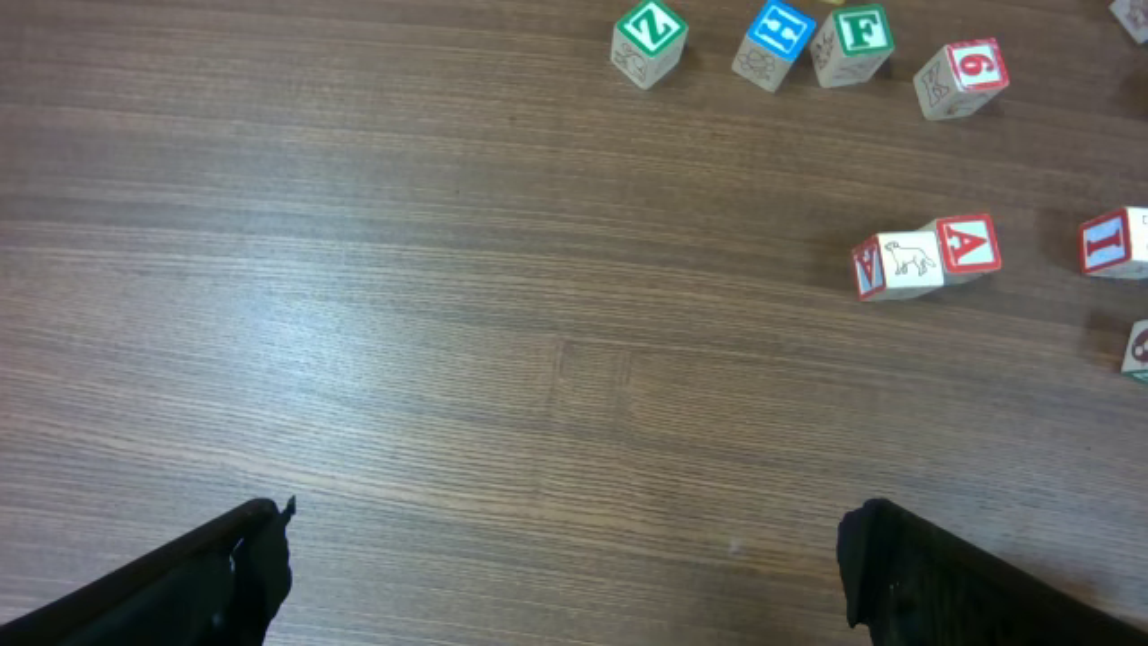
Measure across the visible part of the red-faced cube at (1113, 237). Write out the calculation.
Physical span ≈ 3.4 cm
Edge pixels: (1113, 212), (1113, 277)
Span in the image = 277 - 212 = 65 px
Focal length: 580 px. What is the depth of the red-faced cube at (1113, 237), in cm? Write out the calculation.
Depth = focal length * physical span / span in the image = 580 * 3.4 / 65 = 30.3 cm
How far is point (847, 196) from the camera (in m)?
0.33
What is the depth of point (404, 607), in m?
0.29
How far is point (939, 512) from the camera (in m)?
0.29
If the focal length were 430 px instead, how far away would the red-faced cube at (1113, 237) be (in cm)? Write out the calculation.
Depth = focal length * physical span / span in the image = 430 * 3.4 / 65 = 22.5 cm
